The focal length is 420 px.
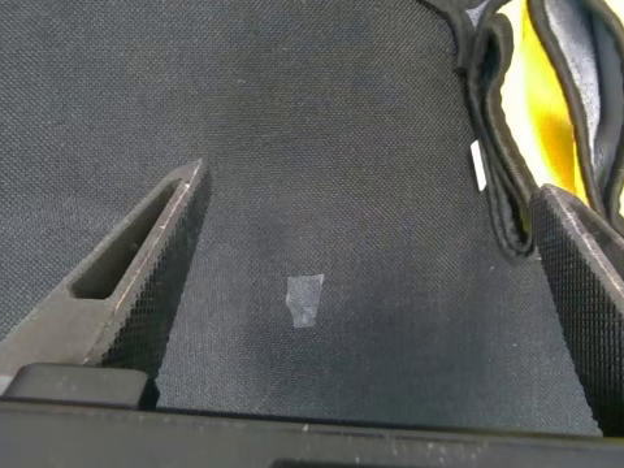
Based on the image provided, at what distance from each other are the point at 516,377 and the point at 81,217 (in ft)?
0.764

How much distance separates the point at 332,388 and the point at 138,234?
0.464 ft

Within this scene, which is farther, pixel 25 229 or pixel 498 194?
pixel 498 194

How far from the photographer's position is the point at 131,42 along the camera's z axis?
0.190 metres

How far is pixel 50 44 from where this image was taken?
18.3 cm

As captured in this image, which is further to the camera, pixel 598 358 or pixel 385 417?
pixel 385 417

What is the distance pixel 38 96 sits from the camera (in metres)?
0.183

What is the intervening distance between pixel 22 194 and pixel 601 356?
0.701ft

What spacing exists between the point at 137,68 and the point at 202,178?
10.5cm

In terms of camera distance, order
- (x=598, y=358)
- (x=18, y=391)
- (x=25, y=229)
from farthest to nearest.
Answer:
(x=25, y=229)
(x=598, y=358)
(x=18, y=391)

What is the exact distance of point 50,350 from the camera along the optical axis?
0.235 feet

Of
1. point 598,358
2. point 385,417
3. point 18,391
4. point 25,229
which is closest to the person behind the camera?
point 18,391

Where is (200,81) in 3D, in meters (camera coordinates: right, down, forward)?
(-0.052, -0.072, 0.197)

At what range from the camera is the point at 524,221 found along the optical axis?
0.726 ft

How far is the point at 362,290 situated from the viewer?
0.211 metres

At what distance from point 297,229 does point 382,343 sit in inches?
2.85

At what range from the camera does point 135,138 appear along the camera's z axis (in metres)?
0.191

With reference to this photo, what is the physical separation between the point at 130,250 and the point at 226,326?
111 millimetres

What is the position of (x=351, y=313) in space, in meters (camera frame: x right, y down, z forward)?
(0.020, 0.040, 0.209)

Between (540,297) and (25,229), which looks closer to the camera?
(25,229)

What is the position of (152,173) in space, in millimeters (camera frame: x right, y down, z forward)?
(-72, -27, 192)

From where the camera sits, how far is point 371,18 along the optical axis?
0.704 ft

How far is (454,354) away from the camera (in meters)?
0.218
